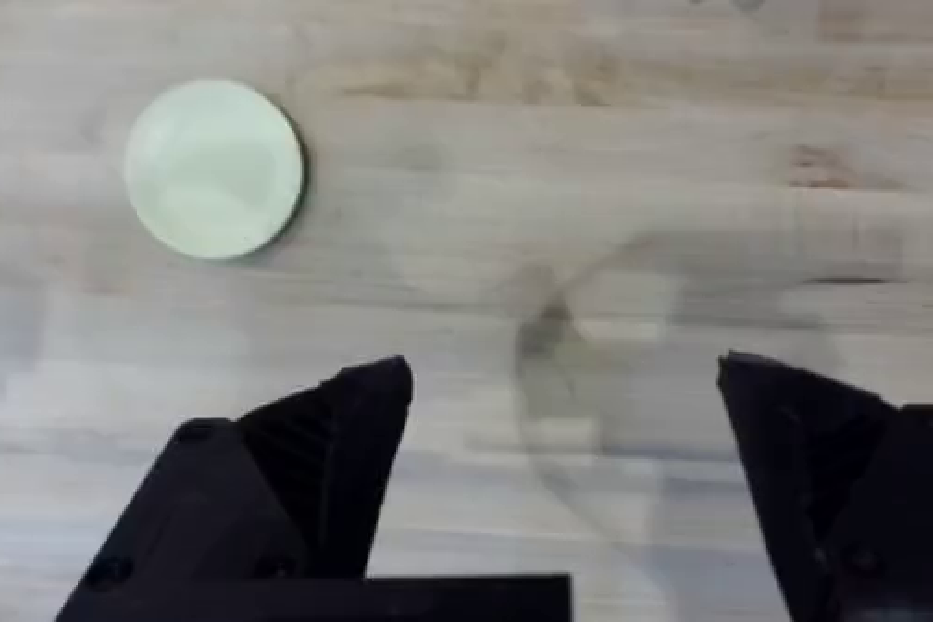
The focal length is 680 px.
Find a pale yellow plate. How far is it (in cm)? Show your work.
Position in the image: (213, 167)
Edge pixels: (123, 170), (308, 170)
Size in the image = 308 - 123 = 185 px
Real size ≈ 12.3 cm
Depth = focal length * real size / size in the image = 680 * 12.3 / 185 = 45.2 cm
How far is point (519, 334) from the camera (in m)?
0.433
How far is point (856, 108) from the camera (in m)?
0.418
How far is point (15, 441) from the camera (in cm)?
45.0
